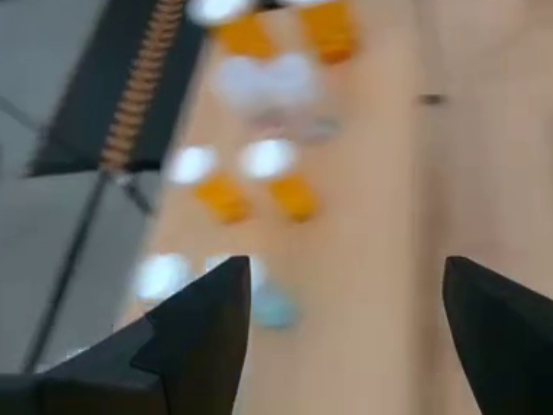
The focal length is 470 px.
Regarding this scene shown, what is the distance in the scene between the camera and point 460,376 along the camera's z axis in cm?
36.0

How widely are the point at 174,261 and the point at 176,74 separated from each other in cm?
193.7

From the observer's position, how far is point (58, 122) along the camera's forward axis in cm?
218.9

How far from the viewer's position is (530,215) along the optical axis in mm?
399

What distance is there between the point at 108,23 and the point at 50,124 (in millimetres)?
646

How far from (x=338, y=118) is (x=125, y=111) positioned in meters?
1.878

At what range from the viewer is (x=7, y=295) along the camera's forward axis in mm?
1786

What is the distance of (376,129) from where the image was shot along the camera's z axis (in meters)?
0.322

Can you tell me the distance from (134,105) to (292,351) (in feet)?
6.430

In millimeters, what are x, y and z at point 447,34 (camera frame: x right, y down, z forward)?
(200, -203, 533)

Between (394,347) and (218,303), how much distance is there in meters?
0.190

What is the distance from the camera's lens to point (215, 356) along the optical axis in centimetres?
8.0

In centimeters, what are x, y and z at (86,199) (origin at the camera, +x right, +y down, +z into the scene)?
(-74.2, -3.2, 187.9)

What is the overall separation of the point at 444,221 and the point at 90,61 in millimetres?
2318

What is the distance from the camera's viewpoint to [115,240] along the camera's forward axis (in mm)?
1719

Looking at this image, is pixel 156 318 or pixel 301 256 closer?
pixel 156 318

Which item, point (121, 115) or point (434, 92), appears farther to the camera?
point (121, 115)

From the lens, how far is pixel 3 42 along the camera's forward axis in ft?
9.122

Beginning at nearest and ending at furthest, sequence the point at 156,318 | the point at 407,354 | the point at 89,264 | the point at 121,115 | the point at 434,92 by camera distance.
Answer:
the point at 156,318
the point at 407,354
the point at 434,92
the point at 89,264
the point at 121,115

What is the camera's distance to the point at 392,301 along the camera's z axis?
25.9 cm

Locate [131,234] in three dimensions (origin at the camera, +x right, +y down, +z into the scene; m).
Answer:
(-0.515, 0.095, 1.706)

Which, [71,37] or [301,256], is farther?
[71,37]

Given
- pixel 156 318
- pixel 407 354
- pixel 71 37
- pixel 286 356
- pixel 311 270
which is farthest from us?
pixel 71 37
